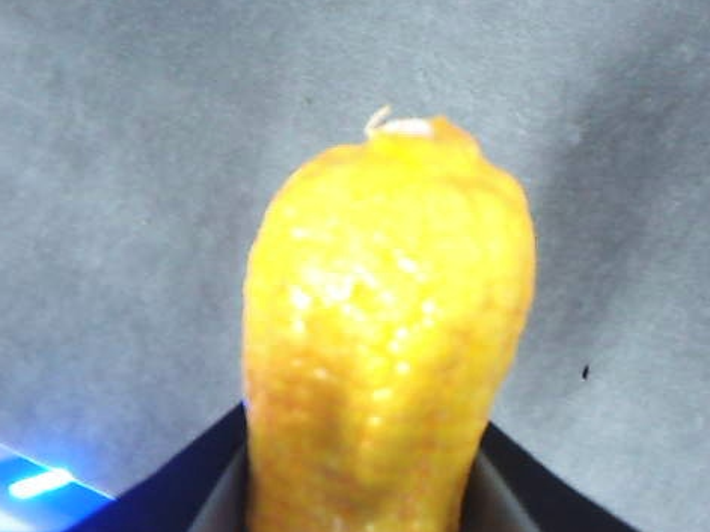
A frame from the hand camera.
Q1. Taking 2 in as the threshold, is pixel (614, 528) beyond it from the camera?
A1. yep

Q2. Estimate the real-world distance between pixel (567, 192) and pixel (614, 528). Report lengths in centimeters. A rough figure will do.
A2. 21 cm

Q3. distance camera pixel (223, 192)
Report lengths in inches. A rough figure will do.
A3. 11 in

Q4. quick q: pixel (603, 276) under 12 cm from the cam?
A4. nope

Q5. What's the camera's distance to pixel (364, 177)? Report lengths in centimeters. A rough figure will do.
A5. 9 cm

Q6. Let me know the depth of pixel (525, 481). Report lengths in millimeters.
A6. 95 mm

